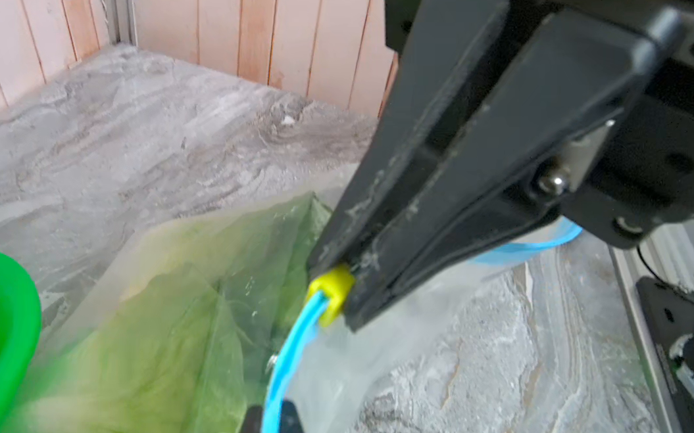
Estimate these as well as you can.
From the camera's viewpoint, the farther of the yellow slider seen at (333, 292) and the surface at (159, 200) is the surface at (159, 200).
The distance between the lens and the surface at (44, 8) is 51 cm.
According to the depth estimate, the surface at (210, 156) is 50 cm from the camera.
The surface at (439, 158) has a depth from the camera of 11 cm.
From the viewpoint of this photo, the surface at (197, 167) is 48 cm away.
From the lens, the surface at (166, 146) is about 49 cm away.
